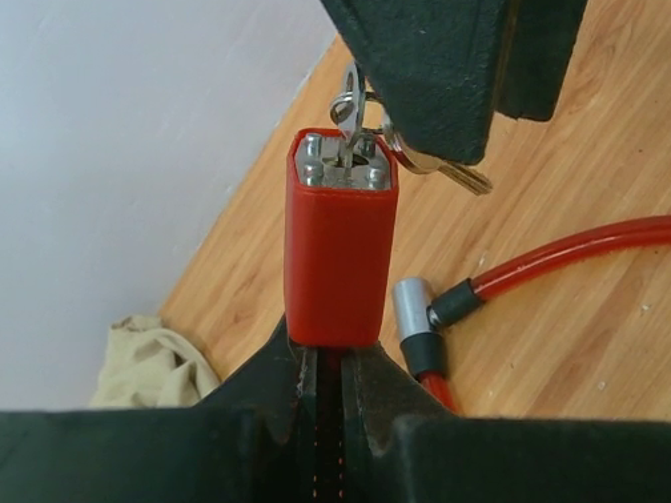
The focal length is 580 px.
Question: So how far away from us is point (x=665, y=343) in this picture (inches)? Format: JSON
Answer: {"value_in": 9.5}

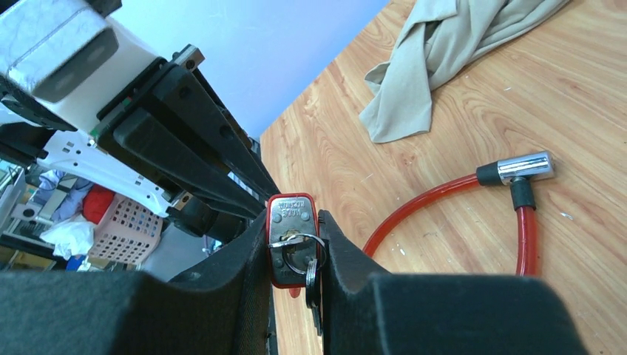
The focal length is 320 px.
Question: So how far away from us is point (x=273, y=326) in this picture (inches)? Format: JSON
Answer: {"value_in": 17.8}

